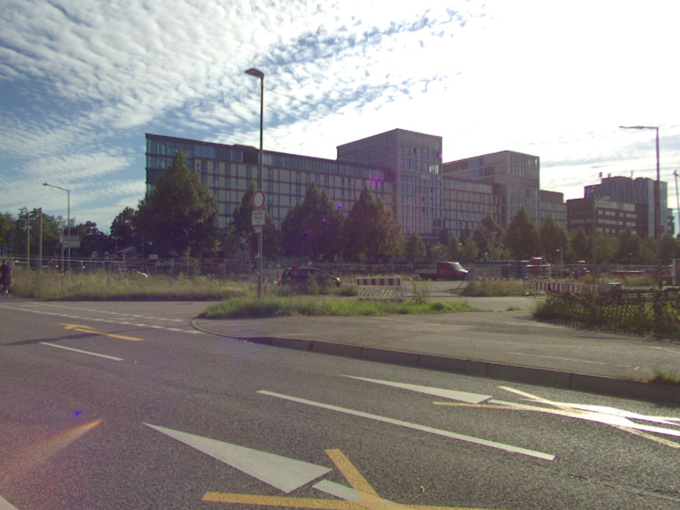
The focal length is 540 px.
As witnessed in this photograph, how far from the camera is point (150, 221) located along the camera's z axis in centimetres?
5749

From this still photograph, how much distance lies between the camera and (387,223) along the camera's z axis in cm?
7923

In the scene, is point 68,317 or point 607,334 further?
point 68,317

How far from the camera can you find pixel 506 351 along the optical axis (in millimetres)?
8362

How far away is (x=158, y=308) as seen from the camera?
21.1 m

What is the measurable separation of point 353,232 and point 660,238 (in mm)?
55192

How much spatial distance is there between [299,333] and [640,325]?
24.1 ft

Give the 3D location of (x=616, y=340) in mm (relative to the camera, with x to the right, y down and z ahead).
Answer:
(4922, 1490, 10487)

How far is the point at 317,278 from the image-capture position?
34071 mm

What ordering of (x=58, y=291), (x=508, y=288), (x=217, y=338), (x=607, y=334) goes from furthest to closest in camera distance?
(x=508, y=288)
(x=58, y=291)
(x=607, y=334)
(x=217, y=338)

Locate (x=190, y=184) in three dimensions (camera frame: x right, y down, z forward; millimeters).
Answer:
(-17822, -8091, 61858)

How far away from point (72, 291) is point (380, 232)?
5588 centimetres

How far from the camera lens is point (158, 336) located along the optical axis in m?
10.8

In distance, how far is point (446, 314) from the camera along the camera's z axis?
1808 cm

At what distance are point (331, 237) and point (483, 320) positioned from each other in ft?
183

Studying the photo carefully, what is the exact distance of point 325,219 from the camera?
231 feet

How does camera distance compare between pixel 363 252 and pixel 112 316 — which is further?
pixel 363 252

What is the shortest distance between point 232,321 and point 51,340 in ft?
17.9

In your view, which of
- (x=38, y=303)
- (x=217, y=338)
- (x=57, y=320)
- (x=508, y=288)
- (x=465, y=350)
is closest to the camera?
(x=465, y=350)

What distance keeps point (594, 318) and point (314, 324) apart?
7.00 meters

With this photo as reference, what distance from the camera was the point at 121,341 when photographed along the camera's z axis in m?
9.85

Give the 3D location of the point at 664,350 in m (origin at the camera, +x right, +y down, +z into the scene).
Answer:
(4.91, 1.43, 9.02)
